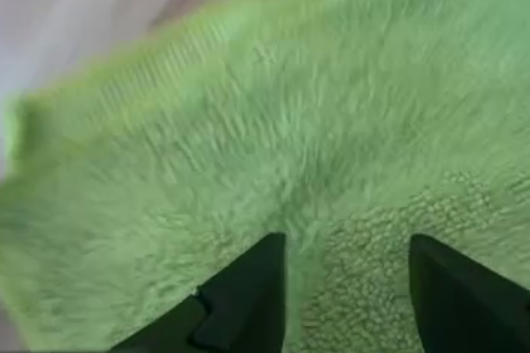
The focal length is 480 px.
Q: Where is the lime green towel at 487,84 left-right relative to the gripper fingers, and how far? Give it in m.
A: right by 0.040 m
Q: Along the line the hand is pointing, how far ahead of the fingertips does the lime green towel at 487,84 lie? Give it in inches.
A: around 1.4 in
